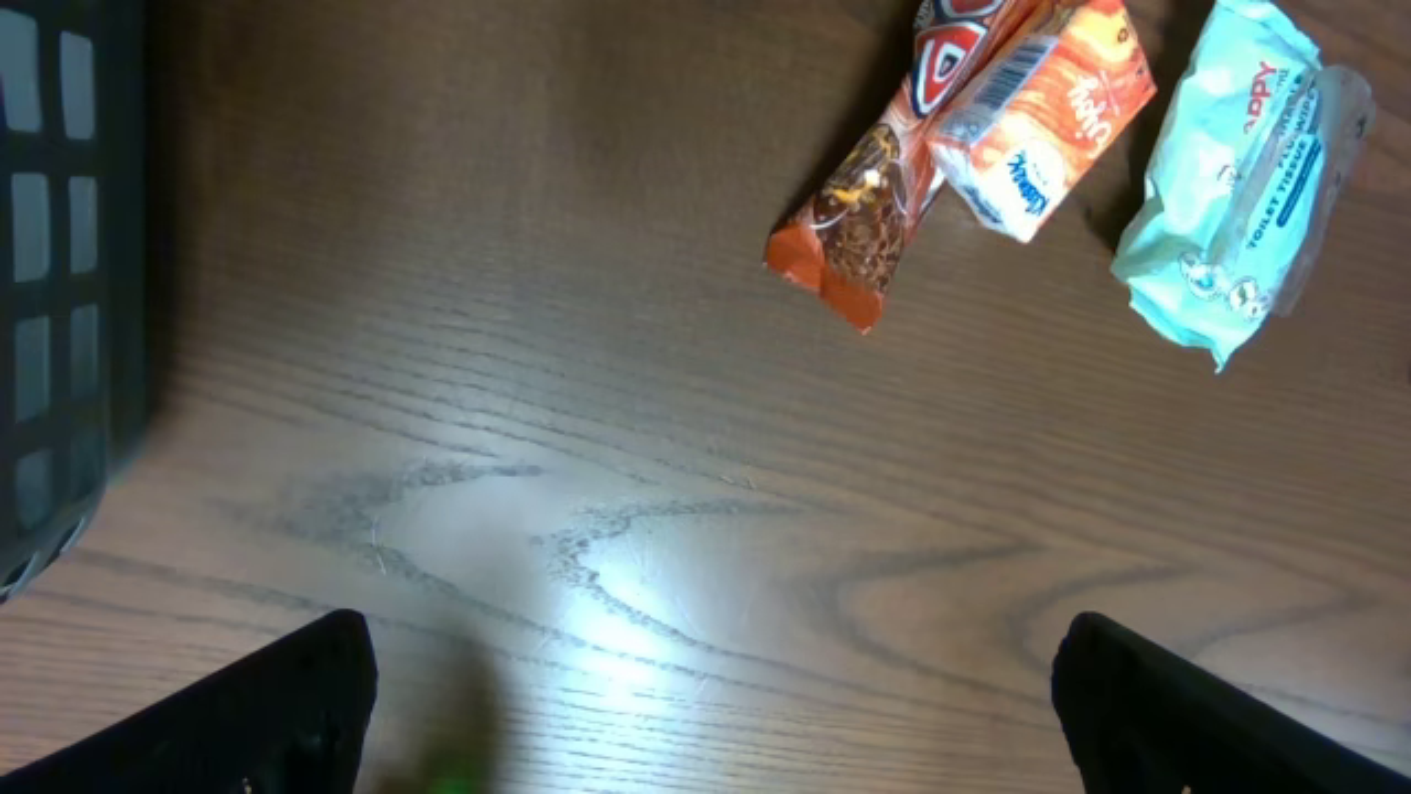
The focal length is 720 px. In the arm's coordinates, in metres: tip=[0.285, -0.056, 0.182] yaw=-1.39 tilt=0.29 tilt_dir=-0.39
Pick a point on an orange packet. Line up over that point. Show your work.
Orange packet: pixel (1050, 102)
Going straight down, the gripper lands at: (630, 379)
Error right in the picture ≈ 0.136 m
Error up in the picture ≈ 0.100 m
Picture right, in the arm's axes = (cos(yaw), sin(yaw)) = (cos(-1.39), sin(-1.39)) = (0.180, -0.984)
Picture up, in the arm's axes = (-sin(yaw), cos(yaw)) = (0.984, 0.180)
Move = error right × picture right + error up × picture up = 0.136 × (0.180, -0.984) + 0.100 × (0.984, 0.180) = (0.123, -0.116) m
Target = tip + move = (0.285, -0.056) + (0.123, -0.116) = (0.408, -0.172) m
Distance to move = √(0.123² + (-0.116)²) = 0.169 m
Already lined up (within 0.02 m)? 0.169 ≥ 0.02, so no
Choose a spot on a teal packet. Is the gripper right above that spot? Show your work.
Teal packet: pixel (1271, 113)
Going straight down, the gripper lands at: (630, 379)
Error right in the picture ≈ 0.226 m
Error up in the picture ≈ 0.101 m
Picture right, in the arm's axes = (cos(yaw), sin(yaw)) = (cos(-1.39), sin(-1.39)) = (0.180, -0.984)
Picture up, in the arm's axes = (-sin(yaw), cos(yaw)) = (0.984, 0.180)
Move = error right × picture right + error up × picture up = 0.226 × (0.180, -0.984) + 0.101 × (0.984, 0.180) = (0.140, -0.204) m
Target = tip + move = (0.285, -0.056) + (0.140, -0.204) = (0.425, -0.260) m
Distance to move = √(0.140² + (-0.204)²) = 0.247 m
Lined up (within 0.02 m)? 0.247 ≥ 0.02, so no
